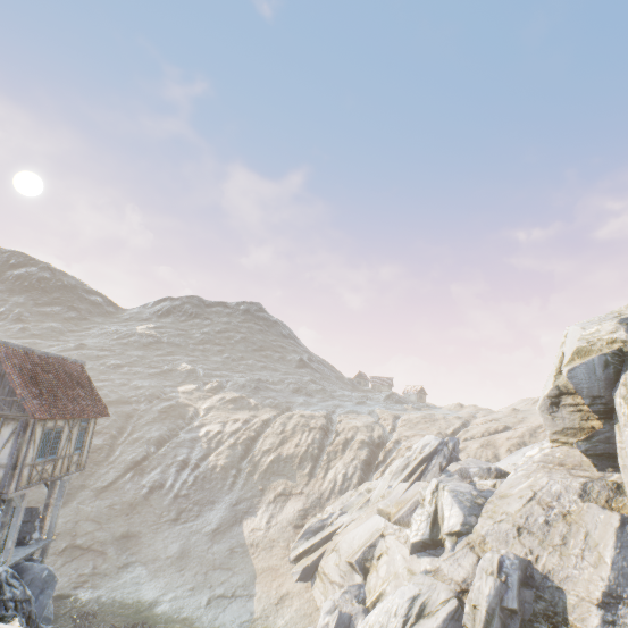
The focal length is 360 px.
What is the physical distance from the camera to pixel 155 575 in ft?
91.5

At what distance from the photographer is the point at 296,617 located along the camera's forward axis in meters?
23.8

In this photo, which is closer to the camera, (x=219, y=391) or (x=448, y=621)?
(x=448, y=621)

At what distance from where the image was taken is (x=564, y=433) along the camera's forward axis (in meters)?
23.4

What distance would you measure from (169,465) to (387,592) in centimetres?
2885

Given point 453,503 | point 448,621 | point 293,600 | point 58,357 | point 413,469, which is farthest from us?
point 413,469

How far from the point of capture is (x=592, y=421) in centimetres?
2184

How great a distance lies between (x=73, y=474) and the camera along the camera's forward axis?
19820 millimetres

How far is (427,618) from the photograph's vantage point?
1810cm

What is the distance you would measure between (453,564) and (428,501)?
4.95 m

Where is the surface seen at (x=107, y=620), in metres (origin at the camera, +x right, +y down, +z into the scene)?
(-13.08, 19.49, 22.97)

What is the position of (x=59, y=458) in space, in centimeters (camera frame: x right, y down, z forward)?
(-1252, 716, 1794)

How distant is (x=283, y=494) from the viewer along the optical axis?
3900 centimetres

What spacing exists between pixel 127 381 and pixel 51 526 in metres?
50.2

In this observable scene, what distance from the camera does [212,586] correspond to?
26.9m

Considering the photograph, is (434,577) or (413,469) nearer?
(434,577)

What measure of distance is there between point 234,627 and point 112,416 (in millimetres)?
35994

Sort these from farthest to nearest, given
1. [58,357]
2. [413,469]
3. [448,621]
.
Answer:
[413,469] > [58,357] > [448,621]

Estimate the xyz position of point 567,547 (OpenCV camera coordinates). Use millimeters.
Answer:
(12201, 11322, 17311)

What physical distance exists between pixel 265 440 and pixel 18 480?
36.4 metres

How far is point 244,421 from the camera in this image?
55301mm

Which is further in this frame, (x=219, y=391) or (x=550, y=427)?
(x=219, y=391)

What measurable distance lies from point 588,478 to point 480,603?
8954 mm
